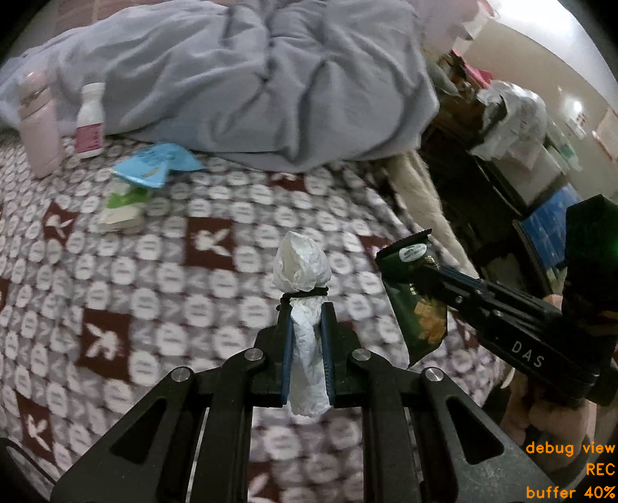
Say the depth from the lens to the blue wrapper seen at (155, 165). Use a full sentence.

The distance between the lens and the blue wrapper seen at (155, 165) is 19.9 cm.

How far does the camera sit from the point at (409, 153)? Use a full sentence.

Relative to the camera, the point at (409, 153) sits at a depth of 33.2 cm.

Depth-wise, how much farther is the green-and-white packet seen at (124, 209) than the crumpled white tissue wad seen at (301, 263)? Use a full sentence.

The range offset of the green-and-white packet seen at (124, 209) beyond the crumpled white tissue wad seen at (301, 263) is 7.2 cm.

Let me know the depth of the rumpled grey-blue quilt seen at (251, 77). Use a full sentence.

The photo places the rumpled grey-blue quilt seen at (251, 77) at a depth of 21.4 cm.

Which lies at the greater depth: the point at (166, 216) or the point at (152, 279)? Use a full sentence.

Given the point at (166, 216) and the point at (152, 279), the farther one from the lens is the point at (166, 216).

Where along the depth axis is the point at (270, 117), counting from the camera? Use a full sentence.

The point at (270, 117) lies at roughly 24.4 cm from the camera.

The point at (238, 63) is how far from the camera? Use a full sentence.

The point at (238, 63) sits 19.8 cm from the camera.

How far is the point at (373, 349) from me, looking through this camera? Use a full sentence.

In camera coordinates, the point at (373, 349) has a depth of 19.4 cm.

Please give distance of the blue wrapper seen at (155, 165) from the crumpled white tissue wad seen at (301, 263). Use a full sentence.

The distance of the blue wrapper seen at (155, 165) from the crumpled white tissue wad seen at (301, 263) is about 20.0 cm.

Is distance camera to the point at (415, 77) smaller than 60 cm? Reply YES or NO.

YES

